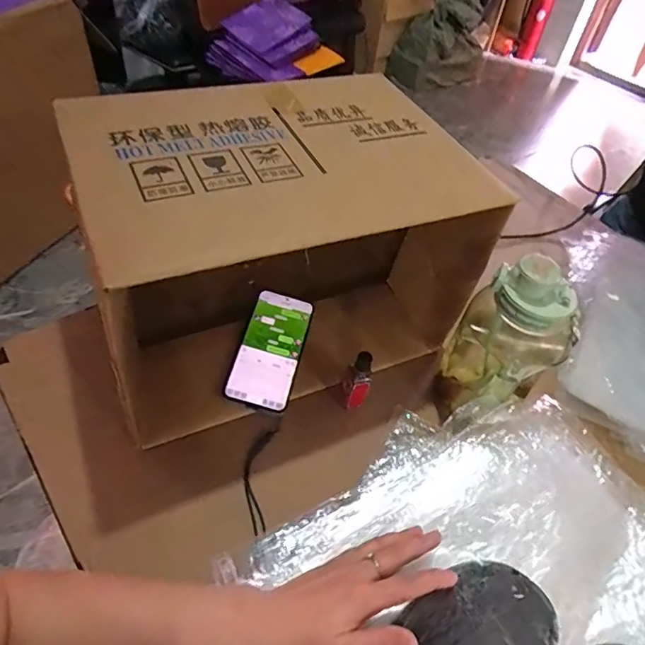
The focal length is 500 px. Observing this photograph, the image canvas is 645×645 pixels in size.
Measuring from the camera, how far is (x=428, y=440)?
560 mm

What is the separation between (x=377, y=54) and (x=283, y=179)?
2482 millimetres

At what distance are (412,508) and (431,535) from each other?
3.7 cm

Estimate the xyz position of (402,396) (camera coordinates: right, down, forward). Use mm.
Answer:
(99, 91, 615)

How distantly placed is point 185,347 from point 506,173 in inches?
29.75

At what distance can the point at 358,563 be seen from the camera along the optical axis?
0.429 m

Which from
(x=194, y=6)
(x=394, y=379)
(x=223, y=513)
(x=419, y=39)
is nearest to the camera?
(x=223, y=513)

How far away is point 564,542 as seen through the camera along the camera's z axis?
485 mm

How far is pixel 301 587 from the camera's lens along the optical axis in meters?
0.404

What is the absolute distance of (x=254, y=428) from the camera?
22.22 inches

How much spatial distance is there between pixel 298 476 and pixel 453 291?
0.946 feet

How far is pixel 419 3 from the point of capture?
249.0 centimetres

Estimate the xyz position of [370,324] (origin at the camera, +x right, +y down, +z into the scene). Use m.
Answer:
(0.064, 0.003, 0.668)

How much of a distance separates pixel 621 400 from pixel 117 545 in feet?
2.016

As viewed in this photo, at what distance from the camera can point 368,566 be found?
0.423 metres

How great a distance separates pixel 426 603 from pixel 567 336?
284 millimetres

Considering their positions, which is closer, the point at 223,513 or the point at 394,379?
the point at 223,513

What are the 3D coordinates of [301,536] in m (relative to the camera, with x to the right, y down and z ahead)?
(-0.020, 0.204, 0.477)

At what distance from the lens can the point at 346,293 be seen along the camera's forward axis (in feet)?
2.229

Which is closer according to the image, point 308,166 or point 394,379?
point 308,166

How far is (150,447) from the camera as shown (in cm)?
53.7

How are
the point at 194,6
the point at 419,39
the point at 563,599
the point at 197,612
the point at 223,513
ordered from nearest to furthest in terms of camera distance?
1. the point at 197,612
2. the point at 563,599
3. the point at 223,513
4. the point at 194,6
5. the point at 419,39

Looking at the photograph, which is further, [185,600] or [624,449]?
[624,449]
